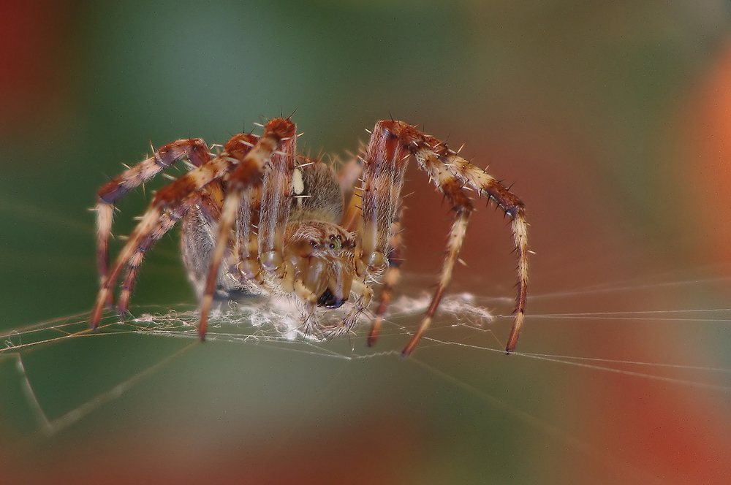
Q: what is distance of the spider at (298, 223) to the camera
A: 2.9 cm.
